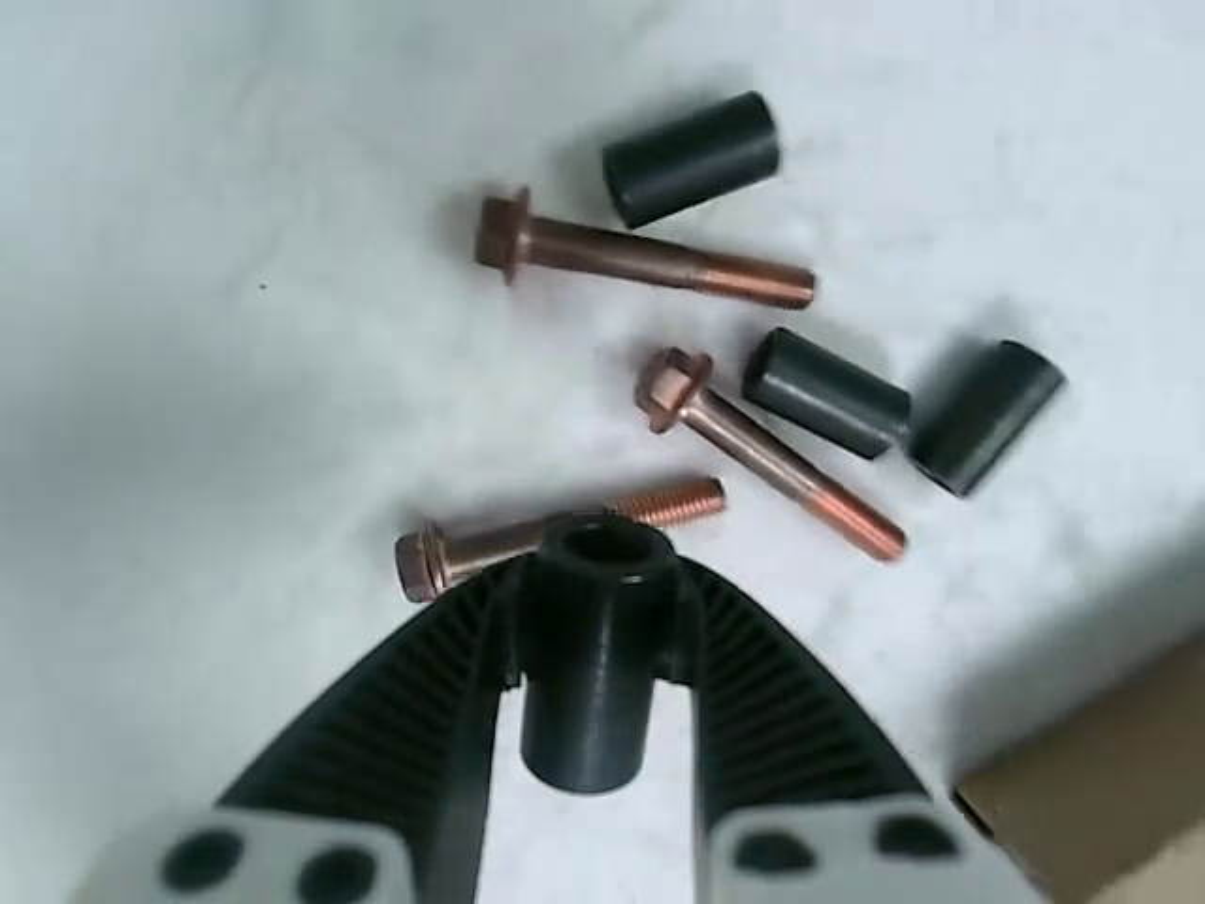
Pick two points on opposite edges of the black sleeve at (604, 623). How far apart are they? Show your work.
True span: about 4.3 cm
Edge pixels: (604, 513), (604, 791)
Apparent span = 791 - 513 = 278 px
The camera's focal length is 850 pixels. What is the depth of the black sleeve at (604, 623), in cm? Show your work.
Distance from the camera = focal length * true span / apparent span = 850 * 4.3 / 278 = 13.1 cm
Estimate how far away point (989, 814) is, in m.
0.202
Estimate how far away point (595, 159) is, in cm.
17.8
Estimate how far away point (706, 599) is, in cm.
12.1
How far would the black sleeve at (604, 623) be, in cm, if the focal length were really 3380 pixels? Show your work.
Distance from the camera = focal length * true span / apparent span = 3380 * 4.3 / 278 = 52.3 cm
